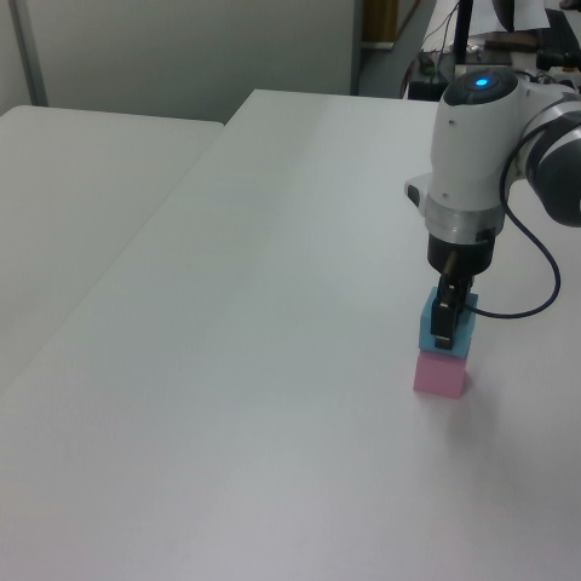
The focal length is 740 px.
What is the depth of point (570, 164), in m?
0.699
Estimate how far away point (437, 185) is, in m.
0.815
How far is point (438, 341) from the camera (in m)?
0.943
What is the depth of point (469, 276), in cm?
87.0
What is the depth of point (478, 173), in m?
0.770
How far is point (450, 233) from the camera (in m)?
0.830
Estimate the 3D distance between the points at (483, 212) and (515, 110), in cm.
11.5
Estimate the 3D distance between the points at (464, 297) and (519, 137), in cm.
21.2
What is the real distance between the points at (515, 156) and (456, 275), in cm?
15.3
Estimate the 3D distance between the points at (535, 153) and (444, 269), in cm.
17.8
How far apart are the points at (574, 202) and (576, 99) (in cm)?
12.6
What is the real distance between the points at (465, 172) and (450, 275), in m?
0.148
